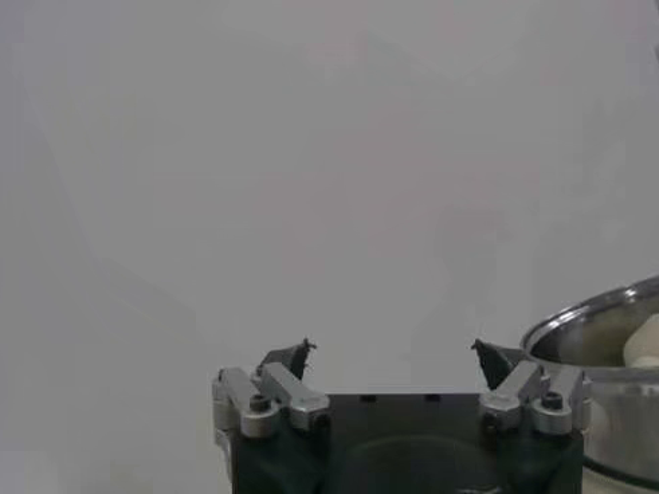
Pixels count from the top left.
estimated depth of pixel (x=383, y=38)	65.1 centimetres
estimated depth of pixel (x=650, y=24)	62.7 centimetres
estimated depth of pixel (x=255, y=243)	63.4 centimetres
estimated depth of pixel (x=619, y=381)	23.9 centimetres
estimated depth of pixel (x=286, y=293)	63.0 centimetres
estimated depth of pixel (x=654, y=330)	37.0 centimetres
